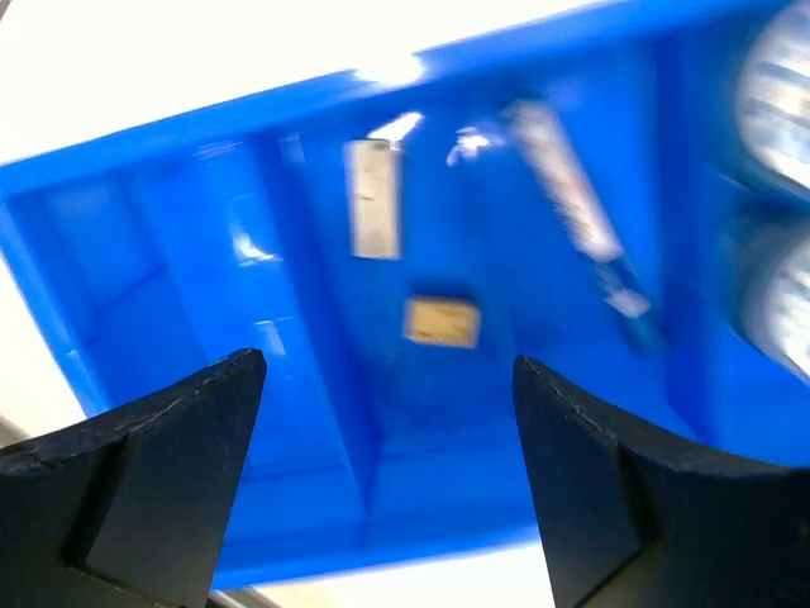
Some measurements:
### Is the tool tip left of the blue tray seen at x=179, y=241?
No.

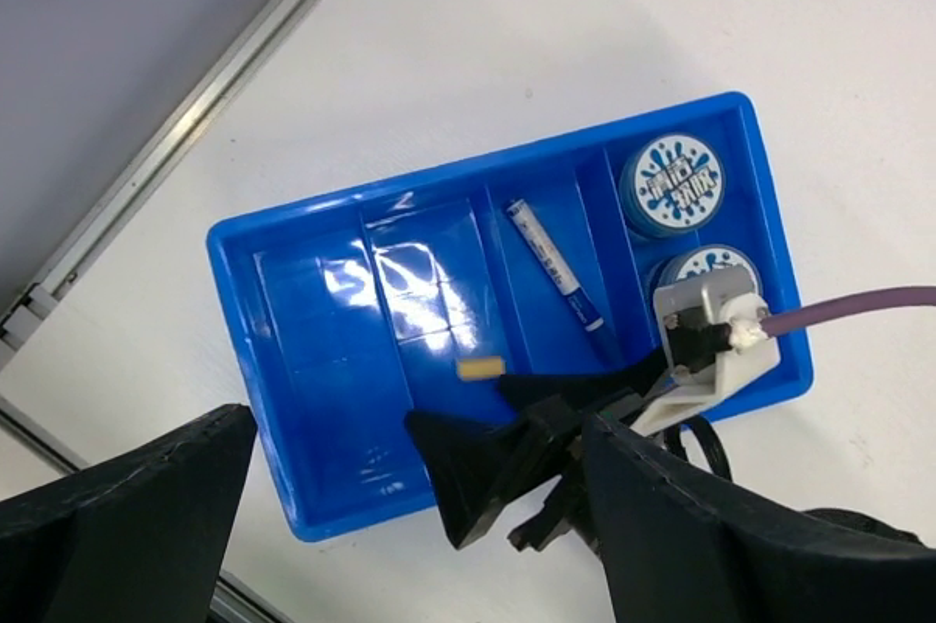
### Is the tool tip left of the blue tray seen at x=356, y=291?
No.

